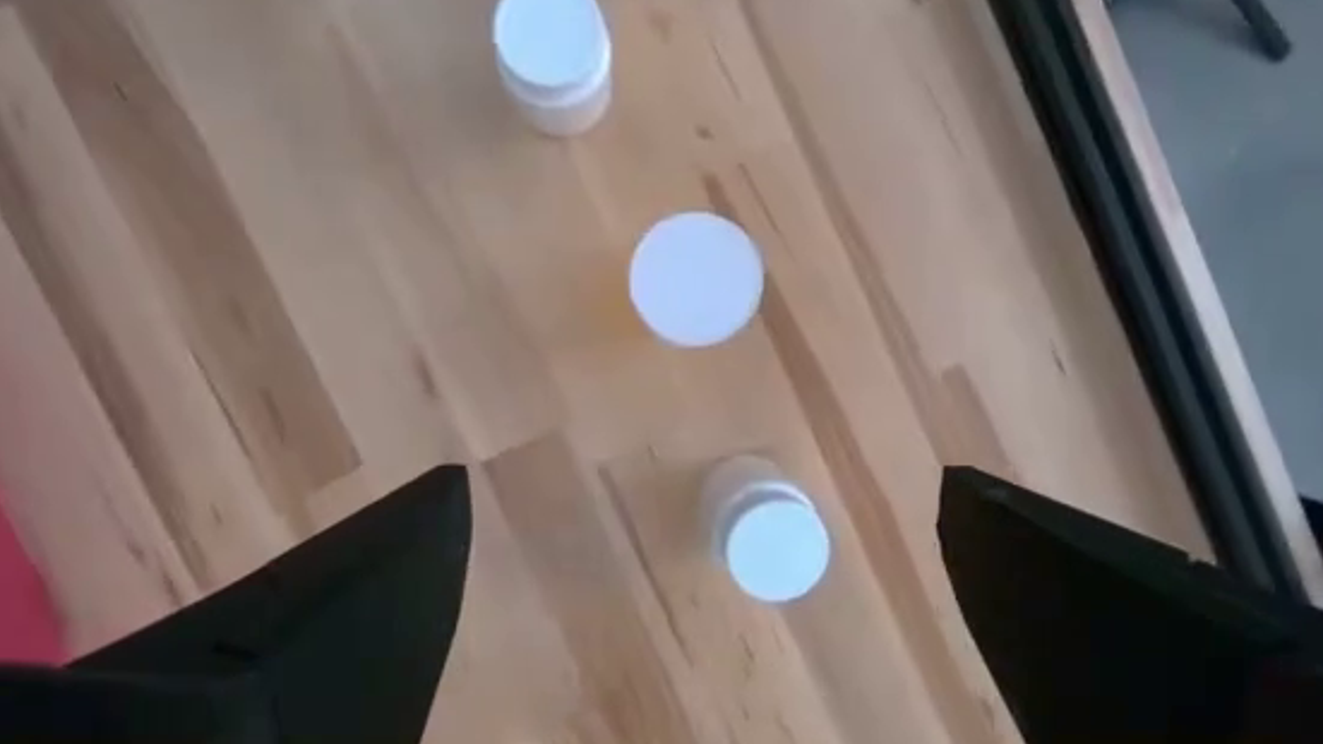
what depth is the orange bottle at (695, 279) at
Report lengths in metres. Depth: 0.261 m.
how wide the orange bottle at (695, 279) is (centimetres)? 4.4 cm
